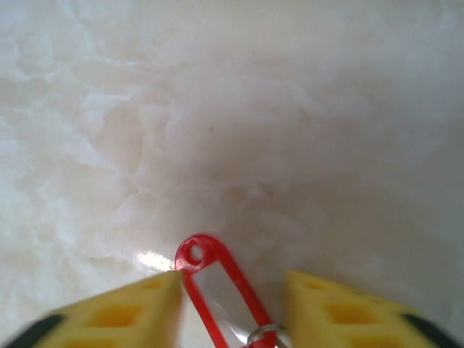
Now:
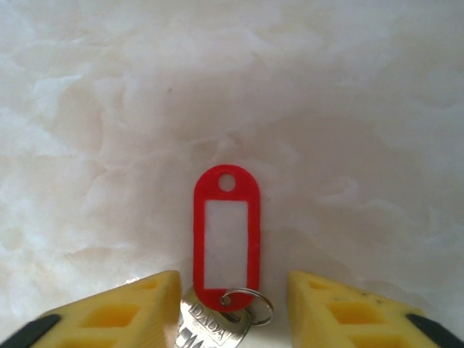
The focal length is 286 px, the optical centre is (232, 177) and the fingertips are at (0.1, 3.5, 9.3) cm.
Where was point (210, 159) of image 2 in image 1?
[239, 204]
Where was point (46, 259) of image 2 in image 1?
[72, 258]
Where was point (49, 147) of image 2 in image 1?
[90, 158]
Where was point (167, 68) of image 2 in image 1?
[212, 107]
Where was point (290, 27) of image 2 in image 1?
[343, 91]
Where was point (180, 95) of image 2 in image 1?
[220, 135]
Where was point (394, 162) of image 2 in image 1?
[423, 248]
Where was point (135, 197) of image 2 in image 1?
[160, 222]
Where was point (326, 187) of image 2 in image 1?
[350, 257]
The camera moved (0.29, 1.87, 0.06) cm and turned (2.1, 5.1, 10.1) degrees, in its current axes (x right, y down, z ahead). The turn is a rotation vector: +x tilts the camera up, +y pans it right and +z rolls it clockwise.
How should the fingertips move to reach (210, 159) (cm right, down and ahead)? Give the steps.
Match in image 1: (239, 204)
Lens distortion: small
Corrected for the turn = (239, 204) rotated by (-2.1, -5.1, -10.1) degrees = (219, 215)
Shift in y = 215 - 159 = 56 px
Pixels from centre = 215 - 177 = 38 px
Depth = (focal length * move down - pixels from centre * move ahead) / shift = (286 * 1.87 - 38 * 0.06) / 56 = (534.82 - 2.28) / 56 = 532.54 / 56 = 9.5 cm
Right of the camera = (x - centre x) * depth / focal length = (210 - 232) * 9.5 / 286 = -0.7 cm
Down from the camera = (y - centre y) * depth / focal length = (159 - 177) * 9.5 / 286 = -0.6 cm
From the fingertips = (right, down, depth) - fingertips = (-0.7, -0.6, 9.5) - (0.1, 3.5, 9.3) = (-0.8, -4.1, 0.2) cm
Between the fingers? no
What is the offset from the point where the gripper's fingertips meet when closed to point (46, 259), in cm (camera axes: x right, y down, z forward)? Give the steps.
Match in image 1: (72, 258)
Lens distortion: small
Corrected for the turn = (72, 258) rotated by (-2.1, -5.1, -10.1) degrees = (54, 305)
Shift in y = 305 - 259 = 46 px
Pixels from centre = 305 - 177 = 128 px
Depth = (focal length * move down - pixels from centre * move ahead) / shift = (286 * 1.87 - 128 * 0.06) / 46 = (534.82 - 7.68) / 46 = 527.14 / 46 = 11.5 cm
Right of the camera ~ -7.6 cm
Down from the camera ~ 3.4 cm
From the fingertips = (right, down, depth) - fingertips = (-7.6, 3.4, 11.5) - (0.1, 3.5, 9.3) = (-7.7, -0.1, 2.2) cm
Between the fingers? no
